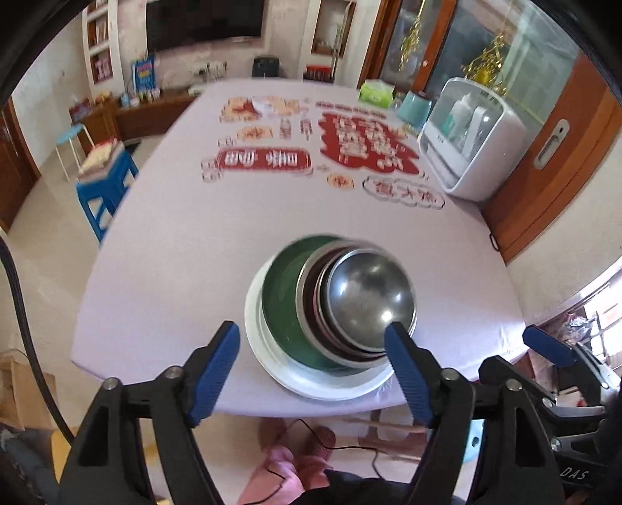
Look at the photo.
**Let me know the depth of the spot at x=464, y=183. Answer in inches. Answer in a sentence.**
Relative to the camera, the spot at x=464, y=183 sits at a depth of 17.3 in.

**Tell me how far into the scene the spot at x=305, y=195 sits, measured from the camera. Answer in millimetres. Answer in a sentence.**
The camera sees the spot at x=305, y=195 at a depth of 427 mm.

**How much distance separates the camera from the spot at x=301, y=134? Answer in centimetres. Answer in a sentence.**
The distance between the lens and the spot at x=301, y=134 is 54.3 cm.

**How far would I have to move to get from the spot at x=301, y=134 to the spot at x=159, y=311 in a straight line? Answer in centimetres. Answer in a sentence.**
The estimated distance from the spot at x=159, y=311 to the spot at x=301, y=134 is 50.9 cm.

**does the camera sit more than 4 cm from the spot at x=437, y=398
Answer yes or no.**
yes

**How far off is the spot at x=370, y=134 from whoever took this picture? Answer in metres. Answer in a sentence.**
Along the camera's viewing axis, the spot at x=370, y=134 is 0.593 m out.

